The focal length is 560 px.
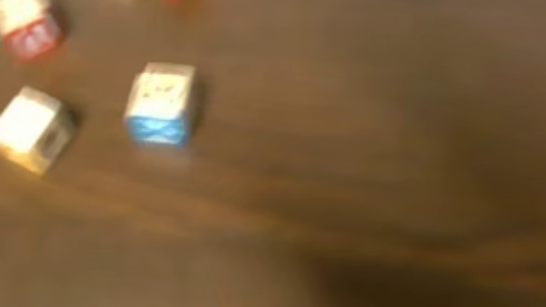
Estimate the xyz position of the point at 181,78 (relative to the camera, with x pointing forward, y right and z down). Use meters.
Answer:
(0.325, -0.054, -0.042)

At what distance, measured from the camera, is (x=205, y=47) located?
1.224ft

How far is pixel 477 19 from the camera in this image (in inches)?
15.16

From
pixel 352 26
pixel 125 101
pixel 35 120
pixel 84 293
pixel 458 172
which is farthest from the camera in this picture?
pixel 352 26

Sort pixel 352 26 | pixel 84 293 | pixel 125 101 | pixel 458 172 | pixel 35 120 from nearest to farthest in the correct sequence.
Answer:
pixel 84 293 → pixel 35 120 → pixel 458 172 → pixel 125 101 → pixel 352 26

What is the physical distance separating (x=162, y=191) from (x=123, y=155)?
0.04m

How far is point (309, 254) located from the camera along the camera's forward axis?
0.30m

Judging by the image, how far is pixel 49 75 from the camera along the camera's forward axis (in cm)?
36.2

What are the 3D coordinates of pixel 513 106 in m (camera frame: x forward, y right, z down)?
(0.354, 0.138, -0.026)

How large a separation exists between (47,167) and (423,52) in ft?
0.79

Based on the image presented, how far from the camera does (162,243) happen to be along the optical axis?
30.6 cm

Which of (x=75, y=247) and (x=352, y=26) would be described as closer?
(x=75, y=247)

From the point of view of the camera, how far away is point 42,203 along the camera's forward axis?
0.32 m

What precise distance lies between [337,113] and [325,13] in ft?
0.26

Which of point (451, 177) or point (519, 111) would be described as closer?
point (451, 177)

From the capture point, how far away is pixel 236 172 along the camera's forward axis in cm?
32.9

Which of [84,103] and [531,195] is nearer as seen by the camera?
[531,195]

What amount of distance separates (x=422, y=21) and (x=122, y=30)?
0.20 meters

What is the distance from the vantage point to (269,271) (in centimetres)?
30.0

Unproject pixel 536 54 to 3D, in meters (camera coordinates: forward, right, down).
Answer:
(0.372, 0.156, -0.058)

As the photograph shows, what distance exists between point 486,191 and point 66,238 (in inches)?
9.25

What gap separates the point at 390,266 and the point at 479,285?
44mm

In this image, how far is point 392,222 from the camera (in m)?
0.32
